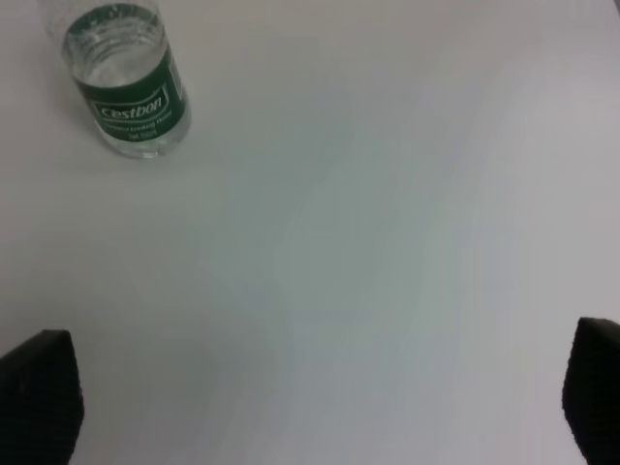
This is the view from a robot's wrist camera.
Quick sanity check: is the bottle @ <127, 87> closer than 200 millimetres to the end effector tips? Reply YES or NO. NO
